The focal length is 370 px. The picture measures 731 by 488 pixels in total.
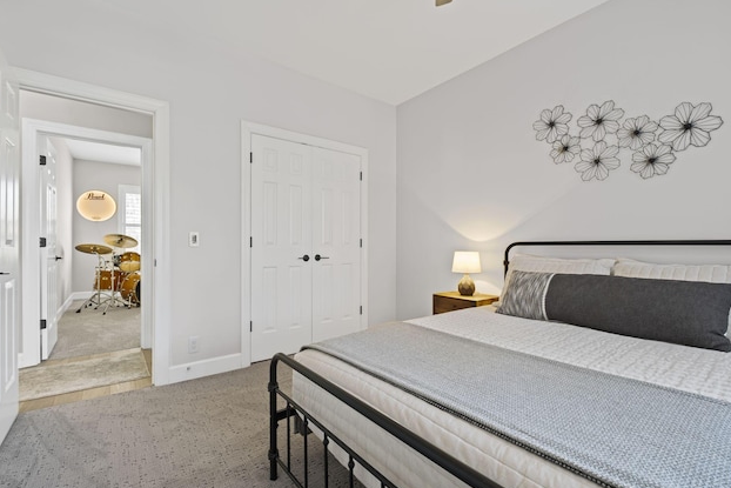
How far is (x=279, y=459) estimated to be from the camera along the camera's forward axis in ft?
5.51

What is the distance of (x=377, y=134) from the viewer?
4.22 meters

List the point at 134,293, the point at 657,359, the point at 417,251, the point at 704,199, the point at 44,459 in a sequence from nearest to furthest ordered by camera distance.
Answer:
the point at 657,359 → the point at 44,459 → the point at 704,199 → the point at 417,251 → the point at 134,293

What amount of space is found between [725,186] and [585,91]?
1089 mm

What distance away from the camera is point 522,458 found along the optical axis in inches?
33.3

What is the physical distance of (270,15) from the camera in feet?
8.87

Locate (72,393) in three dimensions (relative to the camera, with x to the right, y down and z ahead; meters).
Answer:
(-2.09, 1.07, 2.61)

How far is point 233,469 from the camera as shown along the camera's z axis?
1.74 m

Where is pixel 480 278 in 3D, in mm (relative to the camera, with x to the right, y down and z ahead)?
(1071, 319, 3418)

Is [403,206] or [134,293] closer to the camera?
[403,206]

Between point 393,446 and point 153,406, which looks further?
point 153,406

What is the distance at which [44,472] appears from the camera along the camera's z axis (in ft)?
5.66

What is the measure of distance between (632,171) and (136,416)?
3.58 meters

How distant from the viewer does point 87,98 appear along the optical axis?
2.51 m

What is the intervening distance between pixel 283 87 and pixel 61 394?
9.87 feet

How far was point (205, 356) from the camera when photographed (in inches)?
117

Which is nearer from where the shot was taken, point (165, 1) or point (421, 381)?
point (421, 381)

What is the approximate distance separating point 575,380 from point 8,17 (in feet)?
11.9

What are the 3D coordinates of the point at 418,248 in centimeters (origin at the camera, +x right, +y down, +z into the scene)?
(60, 5, 410)

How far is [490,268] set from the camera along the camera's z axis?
10.9 feet

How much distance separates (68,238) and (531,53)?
7.26 meters

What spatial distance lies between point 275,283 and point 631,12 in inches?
133

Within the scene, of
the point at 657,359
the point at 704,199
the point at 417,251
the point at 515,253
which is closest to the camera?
the point at 657,359
